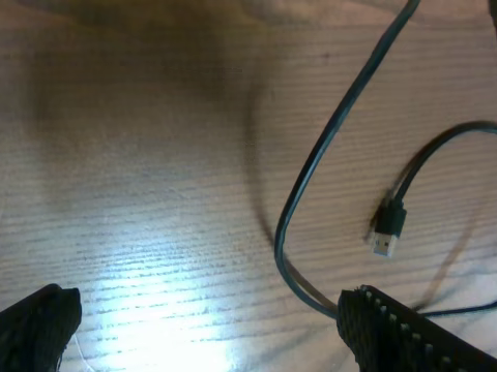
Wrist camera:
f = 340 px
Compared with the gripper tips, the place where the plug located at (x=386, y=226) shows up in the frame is higher.
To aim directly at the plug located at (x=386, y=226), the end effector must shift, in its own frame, down.
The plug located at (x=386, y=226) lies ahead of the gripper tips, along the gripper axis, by 10.8 cm.
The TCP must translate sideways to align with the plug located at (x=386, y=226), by 11.1 cm right.
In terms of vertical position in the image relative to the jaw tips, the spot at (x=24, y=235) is further up.
